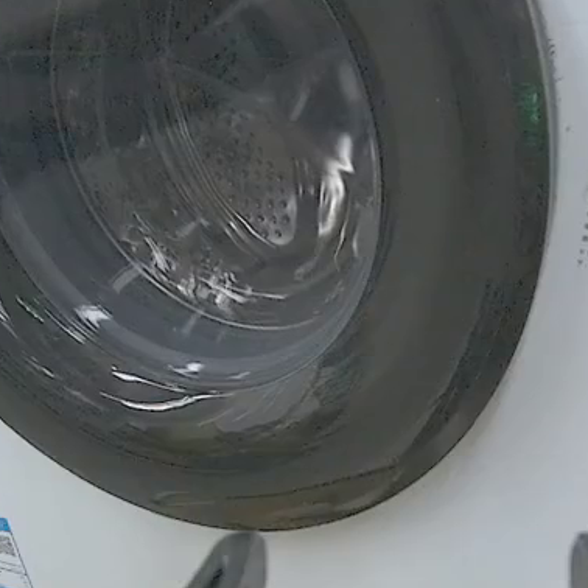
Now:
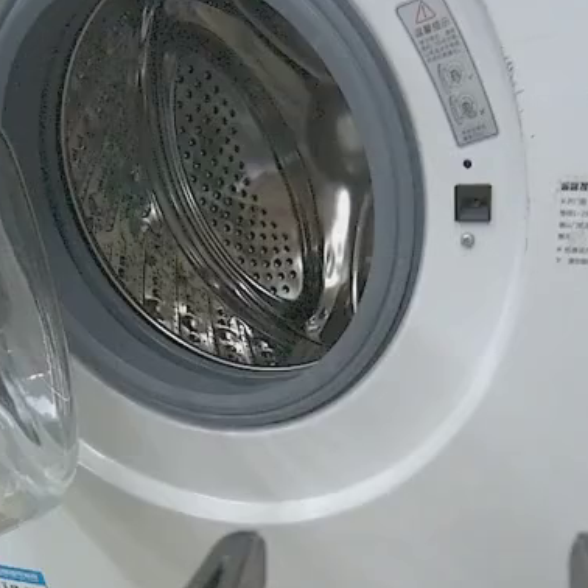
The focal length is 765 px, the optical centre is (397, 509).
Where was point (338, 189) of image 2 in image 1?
[338, 131]
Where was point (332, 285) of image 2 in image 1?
[324, 232]
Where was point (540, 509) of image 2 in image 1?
[534, 507]
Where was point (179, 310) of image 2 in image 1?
[158, 249]
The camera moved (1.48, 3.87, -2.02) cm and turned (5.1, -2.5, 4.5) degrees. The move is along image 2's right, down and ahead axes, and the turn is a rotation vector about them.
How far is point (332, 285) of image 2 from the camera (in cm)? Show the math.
Same point in image 1: (324, 232)
Lens distortion: small
Corrected for the turn = (324, 232) rotated by (-5.1, 2.5, -4.5) degrees = (341, 313)
Parallax in y = 313 - 285 = 28 px
Pixels from centre = 313 - 509 = -196 px
Depth = (focal length * move down - pixels from centre * move ahead) / parallax = (765 * 3.87 - (-196) * (-2.02)) / 28 = (2960.55 - 395.92) / 28 = 2564.63 / 28 = 91.6 cm
